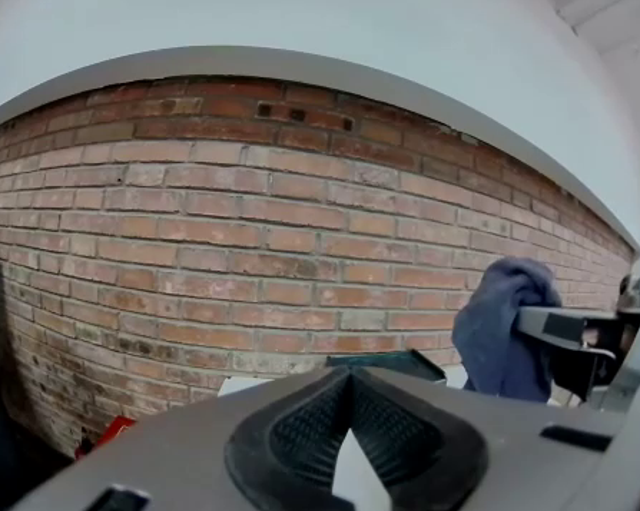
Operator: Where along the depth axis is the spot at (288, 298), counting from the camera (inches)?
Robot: 18.9 inches
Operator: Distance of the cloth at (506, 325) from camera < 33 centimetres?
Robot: Yes
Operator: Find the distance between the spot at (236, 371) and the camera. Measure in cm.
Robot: 47.6 centimetres
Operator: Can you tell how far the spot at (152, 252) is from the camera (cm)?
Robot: 44.2 centimetres
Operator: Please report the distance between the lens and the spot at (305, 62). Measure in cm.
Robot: 34.0 centimetres
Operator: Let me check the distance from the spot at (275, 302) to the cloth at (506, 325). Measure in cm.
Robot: 42.7 centimetres
